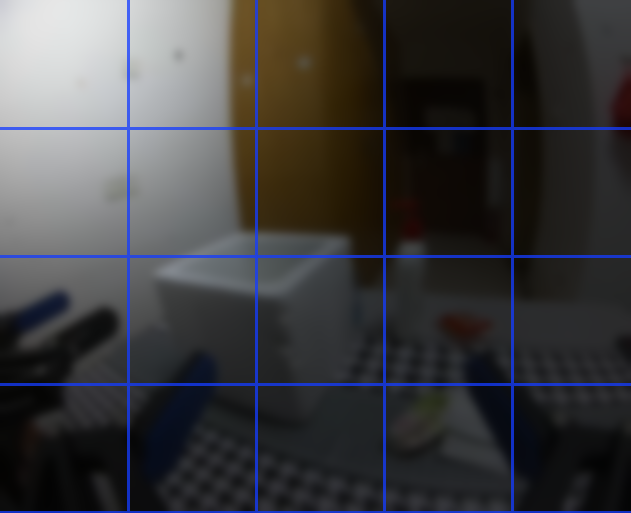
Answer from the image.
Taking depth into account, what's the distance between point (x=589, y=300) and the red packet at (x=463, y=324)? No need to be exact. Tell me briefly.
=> The distance is about 118cm.
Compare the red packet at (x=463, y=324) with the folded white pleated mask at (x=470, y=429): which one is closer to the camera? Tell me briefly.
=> The folded white pleated mask is closest.
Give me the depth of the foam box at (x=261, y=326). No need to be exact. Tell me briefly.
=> Around 25cm.
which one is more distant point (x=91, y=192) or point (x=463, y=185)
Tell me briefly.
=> Point (x=463, y=185), I'd say.
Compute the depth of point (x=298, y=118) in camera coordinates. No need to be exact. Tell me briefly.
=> Depth: 143cm.
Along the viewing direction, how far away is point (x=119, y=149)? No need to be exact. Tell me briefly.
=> Roughly 99cm.
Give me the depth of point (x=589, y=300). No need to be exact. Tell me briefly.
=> 94cm or so.
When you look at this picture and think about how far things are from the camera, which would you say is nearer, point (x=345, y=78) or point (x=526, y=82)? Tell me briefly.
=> Point (x=345, y=78).
